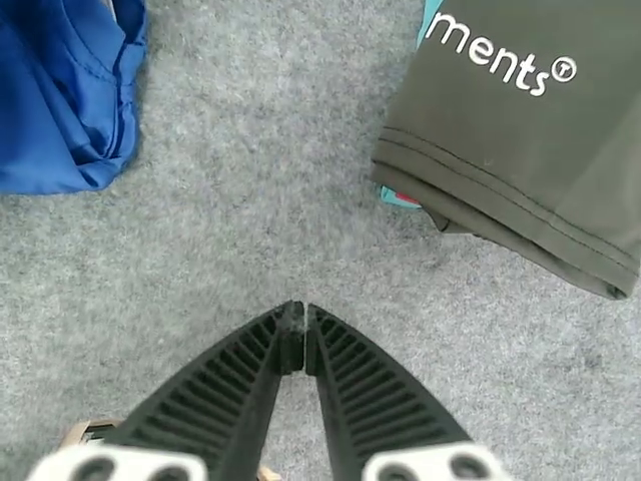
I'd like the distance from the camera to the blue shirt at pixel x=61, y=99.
0.219 m
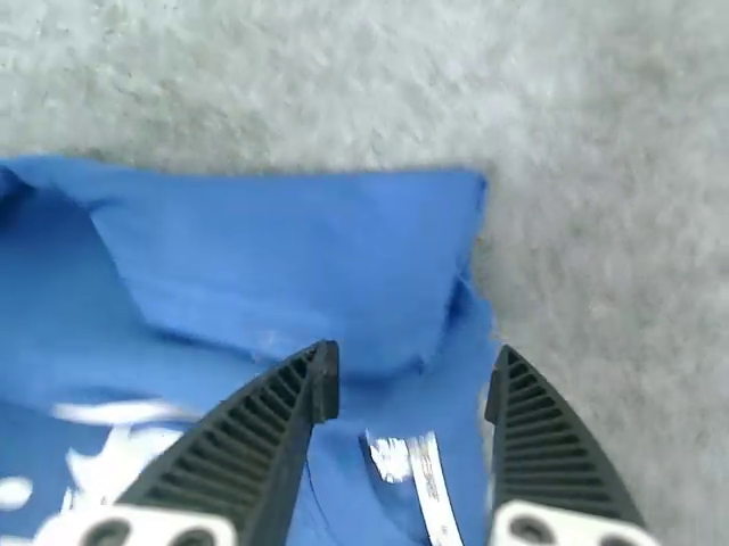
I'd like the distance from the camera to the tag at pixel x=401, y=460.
0.167 m
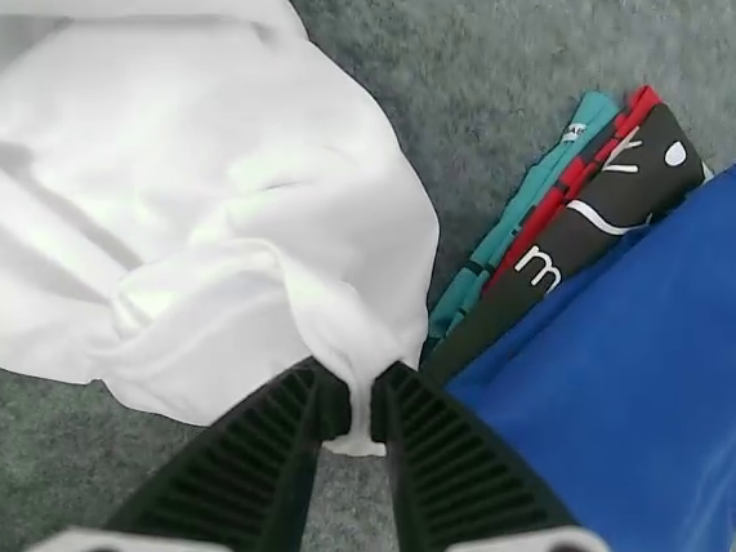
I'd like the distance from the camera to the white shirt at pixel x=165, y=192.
0.167 m
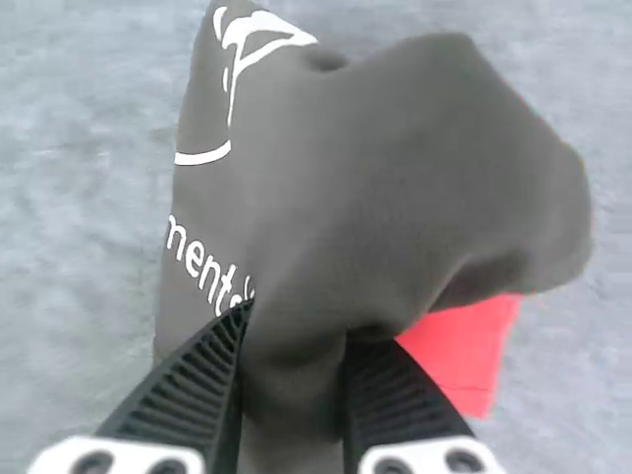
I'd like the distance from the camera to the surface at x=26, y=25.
0.236 m
